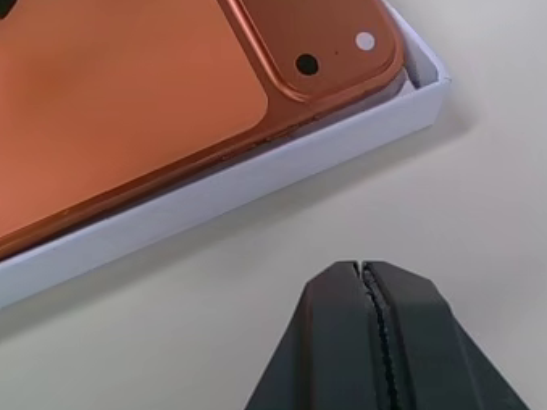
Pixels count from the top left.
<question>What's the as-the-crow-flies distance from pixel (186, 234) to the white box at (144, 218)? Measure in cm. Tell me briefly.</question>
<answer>Best guess: 1.8 cm.</answer>
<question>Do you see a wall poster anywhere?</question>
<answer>No.</answer>
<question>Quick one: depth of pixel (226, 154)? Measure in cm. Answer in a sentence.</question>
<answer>I'd say 18.0 cm.</answer>
